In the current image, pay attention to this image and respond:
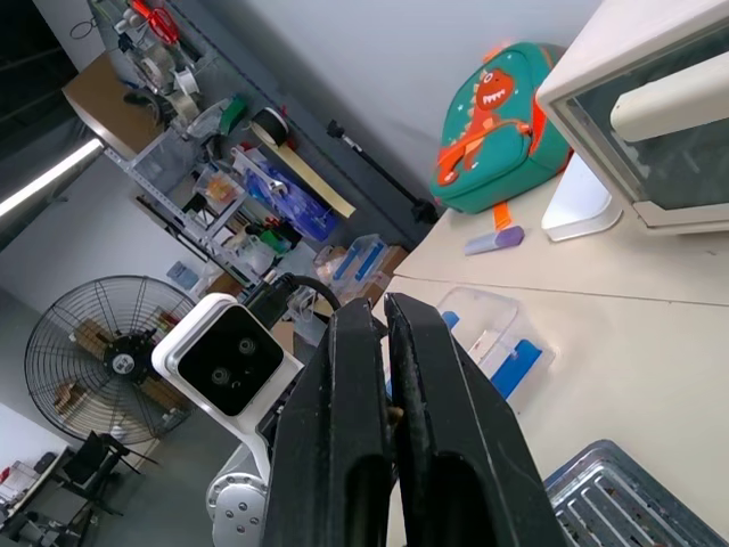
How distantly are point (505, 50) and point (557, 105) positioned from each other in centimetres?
46.3

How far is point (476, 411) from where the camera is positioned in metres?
0.064

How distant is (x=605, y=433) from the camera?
33.4 centimetres

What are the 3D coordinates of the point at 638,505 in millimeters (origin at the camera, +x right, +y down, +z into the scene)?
(173, 142, 276)

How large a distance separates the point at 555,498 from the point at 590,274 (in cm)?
24.8

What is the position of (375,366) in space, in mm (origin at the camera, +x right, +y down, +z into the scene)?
(3, 14, 69)

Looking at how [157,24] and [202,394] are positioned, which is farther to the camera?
[157,24]

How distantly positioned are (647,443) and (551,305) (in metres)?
0.199

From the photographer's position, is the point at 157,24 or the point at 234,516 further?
the point at 157,24

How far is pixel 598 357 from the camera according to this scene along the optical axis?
1.295 ft

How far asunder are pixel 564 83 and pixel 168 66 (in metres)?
1.530

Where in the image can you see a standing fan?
(96,354)

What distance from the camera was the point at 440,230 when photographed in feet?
2.937

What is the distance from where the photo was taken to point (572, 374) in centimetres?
40.3

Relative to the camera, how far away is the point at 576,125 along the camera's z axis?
1.298 ft

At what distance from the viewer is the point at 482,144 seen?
2.396 feet

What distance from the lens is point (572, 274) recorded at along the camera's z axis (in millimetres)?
498

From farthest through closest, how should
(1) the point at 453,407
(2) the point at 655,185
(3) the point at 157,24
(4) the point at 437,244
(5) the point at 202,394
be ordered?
1. (3) the point at 157,24
2. (4) the point at 437,244
3. (2) the point at 655,185
4. (5) the point at 202,394
5. (1) the point at 453,407
